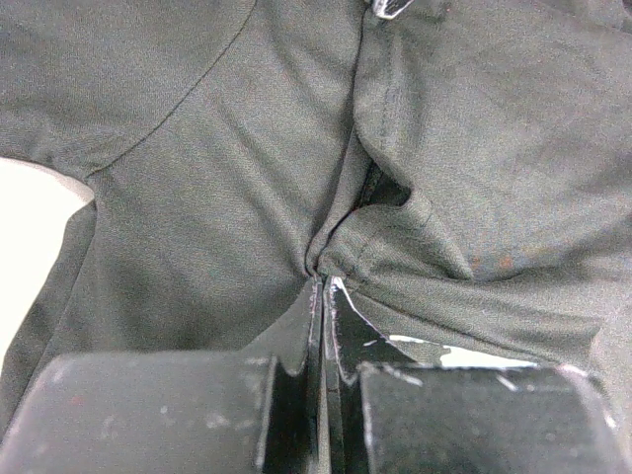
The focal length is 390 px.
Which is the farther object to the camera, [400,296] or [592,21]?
[592,21]

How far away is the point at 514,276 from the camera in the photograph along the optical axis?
167 mm

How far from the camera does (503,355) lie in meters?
0.157

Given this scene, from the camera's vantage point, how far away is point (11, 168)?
12.4 centimetres

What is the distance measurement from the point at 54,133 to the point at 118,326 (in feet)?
0.217

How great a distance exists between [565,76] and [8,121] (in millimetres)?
218

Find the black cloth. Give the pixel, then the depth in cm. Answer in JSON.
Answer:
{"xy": [197, 178], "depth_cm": 13.6}

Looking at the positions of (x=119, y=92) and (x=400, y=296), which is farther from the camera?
(x=400, y=296)

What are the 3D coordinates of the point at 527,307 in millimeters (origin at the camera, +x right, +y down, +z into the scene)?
(84, 28, 156)

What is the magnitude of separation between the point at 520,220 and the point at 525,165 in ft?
0.080

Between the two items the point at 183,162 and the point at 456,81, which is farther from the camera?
the point at 456,81

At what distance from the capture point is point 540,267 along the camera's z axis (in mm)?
171

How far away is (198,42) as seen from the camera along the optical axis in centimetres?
13.5

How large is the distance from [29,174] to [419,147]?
0.137 meters

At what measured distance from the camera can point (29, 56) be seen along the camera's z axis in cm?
12.3

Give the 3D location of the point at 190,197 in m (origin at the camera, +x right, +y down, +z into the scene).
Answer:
(-0.046, -0.014, 0.136)

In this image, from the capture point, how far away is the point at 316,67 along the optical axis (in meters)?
0.147

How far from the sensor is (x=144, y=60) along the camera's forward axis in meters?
0.131
